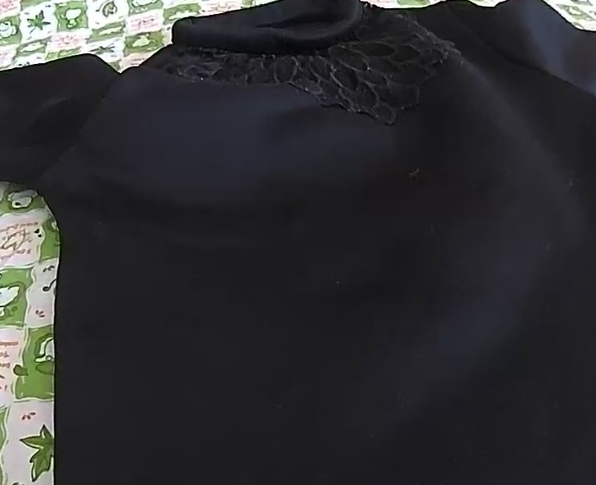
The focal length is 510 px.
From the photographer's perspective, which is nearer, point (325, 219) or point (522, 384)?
point (522, 384)

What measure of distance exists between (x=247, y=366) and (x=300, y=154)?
0.14 metres

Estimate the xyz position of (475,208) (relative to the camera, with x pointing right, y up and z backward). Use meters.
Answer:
(0.100, 0.022, -0.274)

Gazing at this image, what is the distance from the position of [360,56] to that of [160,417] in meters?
0.33

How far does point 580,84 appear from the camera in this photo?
366mm

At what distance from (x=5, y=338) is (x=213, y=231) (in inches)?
4.92

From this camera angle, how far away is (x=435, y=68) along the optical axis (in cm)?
36.8

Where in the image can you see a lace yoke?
(376, 75)

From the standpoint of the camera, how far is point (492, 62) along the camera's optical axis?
395 mm

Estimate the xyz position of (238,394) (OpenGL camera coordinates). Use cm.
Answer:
(-2.4, -6.1, -19.7)

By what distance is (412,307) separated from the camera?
228mm

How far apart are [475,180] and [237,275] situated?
15.4cm

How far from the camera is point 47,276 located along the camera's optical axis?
0.26m

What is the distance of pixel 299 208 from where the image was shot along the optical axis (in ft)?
0.90

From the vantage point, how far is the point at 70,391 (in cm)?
19.6

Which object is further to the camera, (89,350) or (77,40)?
(77,40)

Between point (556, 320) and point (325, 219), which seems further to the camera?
point (325, 219)

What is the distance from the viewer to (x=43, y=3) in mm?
478
